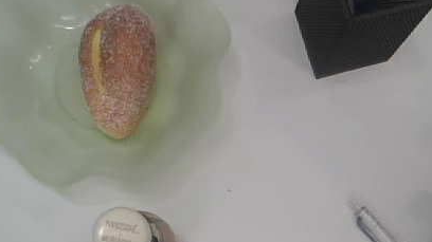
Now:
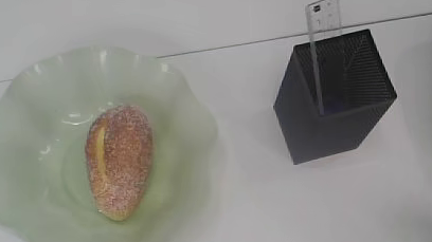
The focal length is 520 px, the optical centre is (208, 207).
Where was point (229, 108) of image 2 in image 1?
[243, 12]
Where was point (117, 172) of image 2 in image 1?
[115, 83]
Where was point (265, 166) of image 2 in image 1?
[282, 80]
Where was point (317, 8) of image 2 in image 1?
out of view
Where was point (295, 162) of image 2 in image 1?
[318, 76]
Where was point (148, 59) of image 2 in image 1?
out of view
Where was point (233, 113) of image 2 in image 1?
[248, 18]
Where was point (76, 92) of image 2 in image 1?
out of view
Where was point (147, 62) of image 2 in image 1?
out of view
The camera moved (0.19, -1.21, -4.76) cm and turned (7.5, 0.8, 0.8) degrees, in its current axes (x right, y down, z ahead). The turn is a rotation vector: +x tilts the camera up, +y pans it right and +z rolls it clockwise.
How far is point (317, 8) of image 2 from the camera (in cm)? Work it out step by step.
Match in image 1: out of view, so can't triangulate
Depth by eye ≈ 49.3 cm
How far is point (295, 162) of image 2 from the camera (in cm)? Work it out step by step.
Match in image 1: (318, 76)
Lens distortion: small
Without the rotation = (318, 76) rotated by (-7.5, -0.8, -0.8) degrees = (307, 145)
Parallax in y = 145 − 162 = -17 px
Pixels from centre = 145 − 207 = -62 px
Depth = (focal length × move down − pixels from centre × move ahead) ÷ parallax = (520 × (-1.21) − (-62) × (-4.76)) ÷ (-17) = (-629.2 − 295.12) ÷ (-17) = -924.32 ÷ (-17) = 54.4 cm
